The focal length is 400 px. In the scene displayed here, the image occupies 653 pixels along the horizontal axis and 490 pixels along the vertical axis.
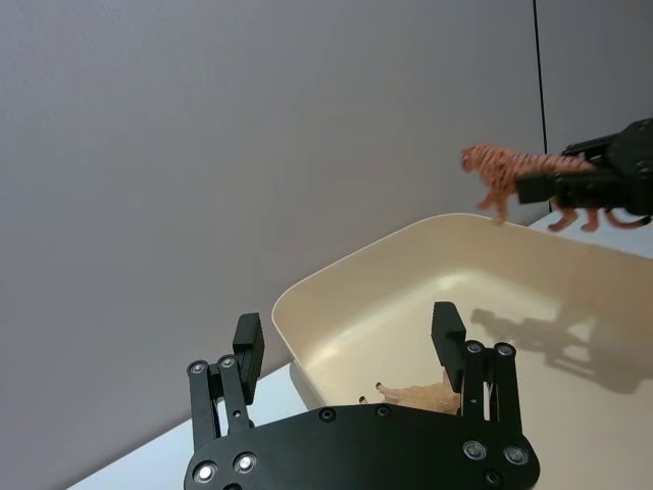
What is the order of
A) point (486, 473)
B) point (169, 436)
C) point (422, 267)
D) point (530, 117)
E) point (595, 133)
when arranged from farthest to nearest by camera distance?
point (595, 133)
point (530, 117)
point (422, 267)
point (169, 436)
point (486, 473)

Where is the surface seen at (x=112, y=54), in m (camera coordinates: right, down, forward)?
(-0.156, -0.134, 0.289)

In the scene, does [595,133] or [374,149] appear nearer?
[374,149]

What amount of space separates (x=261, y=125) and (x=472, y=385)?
28.2 cm

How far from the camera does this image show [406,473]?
10.3cm

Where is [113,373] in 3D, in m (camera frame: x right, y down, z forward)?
(-0.185, 0.116, 0.344)

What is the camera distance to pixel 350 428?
0.12 meters

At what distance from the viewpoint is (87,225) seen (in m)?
0.31

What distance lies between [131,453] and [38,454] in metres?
0.07

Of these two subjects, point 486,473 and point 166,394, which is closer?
point 486,473

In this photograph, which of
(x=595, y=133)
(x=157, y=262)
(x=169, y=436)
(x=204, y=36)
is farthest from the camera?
(x=595, y=133)

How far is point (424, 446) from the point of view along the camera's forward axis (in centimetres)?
10.9

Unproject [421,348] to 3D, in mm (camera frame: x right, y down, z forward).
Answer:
(89, 105, 383)

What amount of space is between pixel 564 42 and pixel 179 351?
0.56 metres

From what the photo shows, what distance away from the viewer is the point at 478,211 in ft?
1.65

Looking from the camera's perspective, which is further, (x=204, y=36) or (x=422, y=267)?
(x=422, y=267)

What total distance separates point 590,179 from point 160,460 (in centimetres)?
38.4

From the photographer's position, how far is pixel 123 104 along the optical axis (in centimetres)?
30.0

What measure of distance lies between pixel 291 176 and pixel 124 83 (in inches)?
6.03

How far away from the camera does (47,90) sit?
27.7 centimetres

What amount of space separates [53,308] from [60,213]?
0.248 feet

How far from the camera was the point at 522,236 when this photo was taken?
1.254 ft

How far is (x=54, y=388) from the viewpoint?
32.4cm
